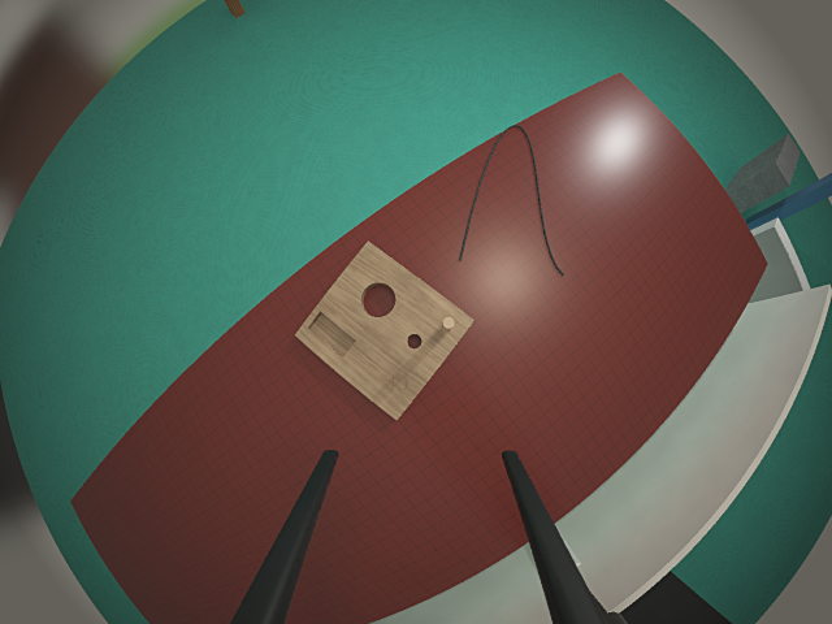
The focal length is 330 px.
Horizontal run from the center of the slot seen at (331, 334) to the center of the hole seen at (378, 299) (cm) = 8.3
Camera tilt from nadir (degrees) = 8
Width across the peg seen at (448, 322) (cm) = 1.3
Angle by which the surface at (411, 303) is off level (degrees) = 0
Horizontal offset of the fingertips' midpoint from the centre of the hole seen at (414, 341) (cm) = 6.2
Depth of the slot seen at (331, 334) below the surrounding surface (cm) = 1.1
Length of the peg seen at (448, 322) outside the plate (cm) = 7.0
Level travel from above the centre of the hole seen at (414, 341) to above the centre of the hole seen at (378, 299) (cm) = 7.7
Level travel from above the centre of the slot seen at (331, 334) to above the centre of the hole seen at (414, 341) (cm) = 11.8
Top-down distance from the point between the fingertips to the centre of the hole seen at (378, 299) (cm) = 13.6
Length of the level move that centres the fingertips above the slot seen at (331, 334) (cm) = 15.4
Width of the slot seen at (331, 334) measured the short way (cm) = 3.1
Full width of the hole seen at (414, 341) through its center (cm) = 2.0
